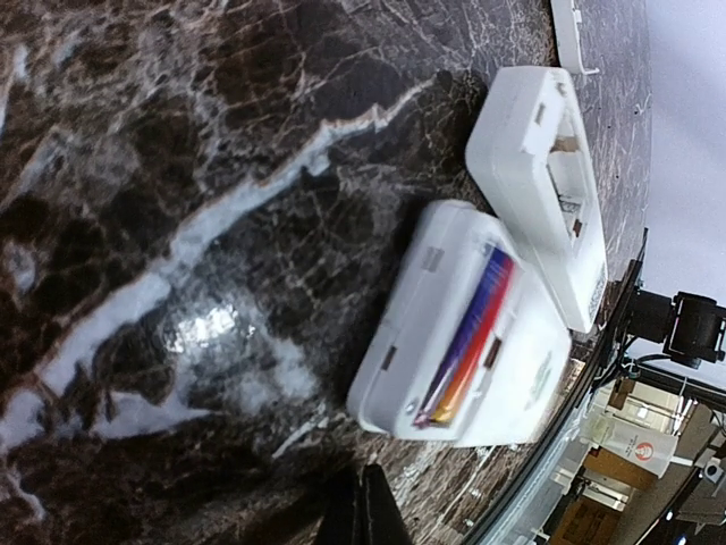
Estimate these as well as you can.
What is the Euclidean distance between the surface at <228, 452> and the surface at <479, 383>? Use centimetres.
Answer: 6 centimeters
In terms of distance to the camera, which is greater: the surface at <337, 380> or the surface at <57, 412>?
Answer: the surface at <337, 380>
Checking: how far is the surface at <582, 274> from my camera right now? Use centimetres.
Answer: 13 centimeters
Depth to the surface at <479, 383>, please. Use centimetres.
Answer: 9 centimeters
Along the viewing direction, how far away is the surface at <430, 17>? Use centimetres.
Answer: 7 centimeters
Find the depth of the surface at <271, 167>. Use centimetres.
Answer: 6 centimeters
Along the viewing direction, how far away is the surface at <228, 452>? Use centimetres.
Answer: 7 centimeters
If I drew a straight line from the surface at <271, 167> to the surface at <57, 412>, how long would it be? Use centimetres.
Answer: 5 centimeters
